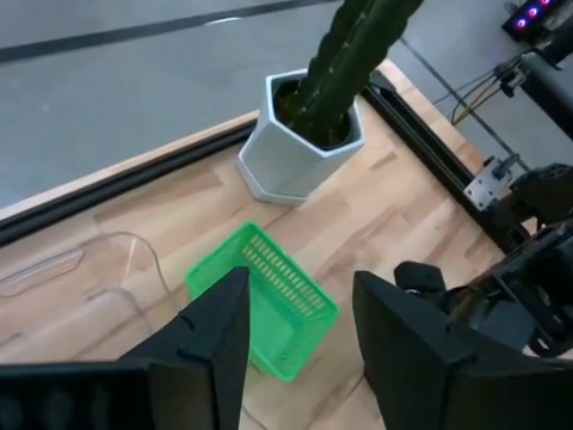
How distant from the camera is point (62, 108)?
1464 mm

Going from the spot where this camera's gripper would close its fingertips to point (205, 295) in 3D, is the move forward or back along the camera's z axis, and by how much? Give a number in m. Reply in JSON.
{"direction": "back", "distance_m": 0.025}

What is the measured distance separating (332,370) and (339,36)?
381 mm

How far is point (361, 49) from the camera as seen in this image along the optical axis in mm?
387

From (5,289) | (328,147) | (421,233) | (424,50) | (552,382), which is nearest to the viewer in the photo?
(552,382)

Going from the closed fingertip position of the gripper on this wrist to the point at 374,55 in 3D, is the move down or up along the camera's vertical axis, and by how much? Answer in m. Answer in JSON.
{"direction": "up", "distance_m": 0.181}

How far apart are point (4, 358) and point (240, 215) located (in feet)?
0.994

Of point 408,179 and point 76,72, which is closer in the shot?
point 408,179

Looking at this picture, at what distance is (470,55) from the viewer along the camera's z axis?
3.287m

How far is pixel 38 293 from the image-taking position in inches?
15.01

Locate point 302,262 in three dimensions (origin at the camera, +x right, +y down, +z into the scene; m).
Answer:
(0.022, 0.065, 0.535)

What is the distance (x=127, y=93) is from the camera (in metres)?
1.630

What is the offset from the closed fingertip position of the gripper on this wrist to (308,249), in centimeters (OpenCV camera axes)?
(2.5, 2.8, 44.2)

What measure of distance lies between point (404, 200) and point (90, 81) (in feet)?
4.793

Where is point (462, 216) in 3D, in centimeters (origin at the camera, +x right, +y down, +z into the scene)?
(33.0, 0.3, 73.5)

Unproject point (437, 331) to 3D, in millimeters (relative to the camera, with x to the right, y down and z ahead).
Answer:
(28, 21, 71)

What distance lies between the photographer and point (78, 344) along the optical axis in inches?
14.73

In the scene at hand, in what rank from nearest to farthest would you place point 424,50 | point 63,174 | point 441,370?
1. point 441,370
2. point 63,174
3. point 424,50

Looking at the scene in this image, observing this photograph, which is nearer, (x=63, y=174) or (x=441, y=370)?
(x=441, y=370)

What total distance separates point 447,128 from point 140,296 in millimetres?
738

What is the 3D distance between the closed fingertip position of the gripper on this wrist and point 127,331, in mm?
353

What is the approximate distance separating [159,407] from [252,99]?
1.986 metres

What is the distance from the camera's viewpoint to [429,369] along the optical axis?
0.219 feet

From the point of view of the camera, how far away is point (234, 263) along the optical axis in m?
0.487

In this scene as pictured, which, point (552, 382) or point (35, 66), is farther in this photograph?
point (35, 66)

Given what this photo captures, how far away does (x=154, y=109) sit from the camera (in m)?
1.645

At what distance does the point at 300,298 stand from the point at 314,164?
16.6 centimetres
